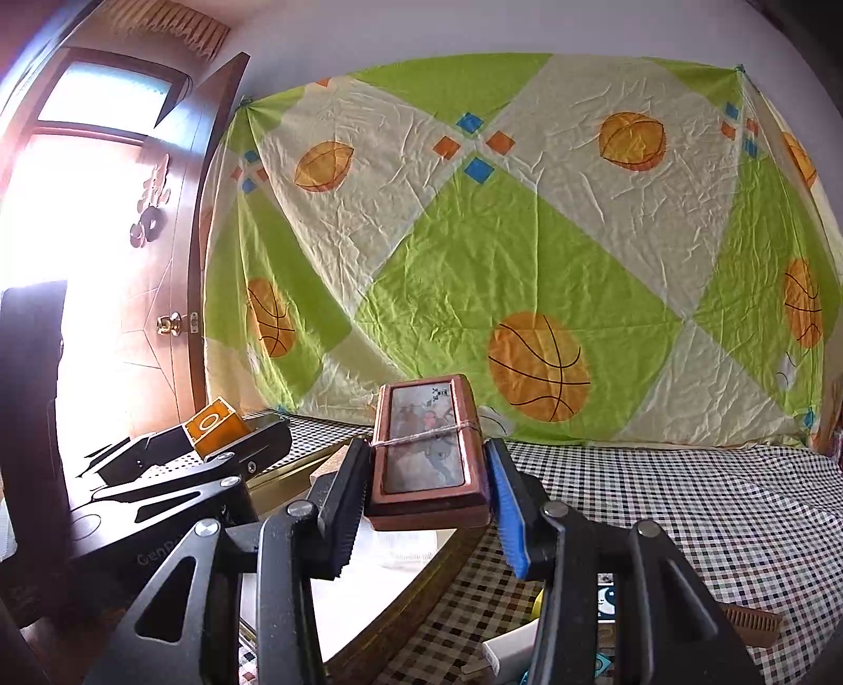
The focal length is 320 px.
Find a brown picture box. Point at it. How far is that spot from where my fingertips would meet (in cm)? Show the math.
Where the fingertips would meet: pixel (428, 452), depth: about 12.9 cm
Brown picture box: pixel (428, 483), depth: about 10.1 cm
Forward = object depth - fingertip depth = 10.1 - 12.9 = -2.8 cm
Right of the fingertips: about 0.0 cm
Down from the fingertips: about 0.3 cm
Straight-line distance = sqrt(forward^2 + right^2 + down^2) = sqrt((-2.8)^2 + 0.0^2 + 0.3^2) = 2.8 cm
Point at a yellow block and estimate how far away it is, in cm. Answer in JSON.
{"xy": [217, 424], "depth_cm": 13.9}
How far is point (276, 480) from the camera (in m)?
0.296
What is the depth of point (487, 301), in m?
0.463
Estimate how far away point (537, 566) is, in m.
0.062
